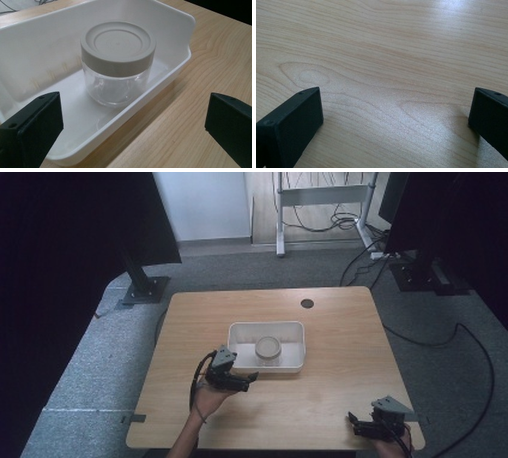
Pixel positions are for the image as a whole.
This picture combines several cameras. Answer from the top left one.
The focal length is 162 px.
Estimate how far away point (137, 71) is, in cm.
15.5
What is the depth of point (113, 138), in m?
0.194
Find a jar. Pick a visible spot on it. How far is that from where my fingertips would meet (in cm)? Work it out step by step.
Where the fingertips would meet: pixel (133, 99), depth ≈ 11.4 cm
Jar: pixel (117, 84), depth ≈ 16.3 cm
Ahead = object depth - fingertip depth = 16.3 - 11.4 = 4.9 cm
Right of the fingertips ≈ -1.2 cm
Down from the fingertips ≈ -1.2 cm
Distance = sqrt(ahead^2 + right^2 + down^2) = sqrt(4.9^2 + (-1.2)^2 + (-1.2)^2) = 5.2 cm
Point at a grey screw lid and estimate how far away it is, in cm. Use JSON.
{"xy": [118, 42], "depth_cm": 17.1}
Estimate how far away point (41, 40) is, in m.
0.201
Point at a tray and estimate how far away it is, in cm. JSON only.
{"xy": [10, 44], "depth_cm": 17.8}
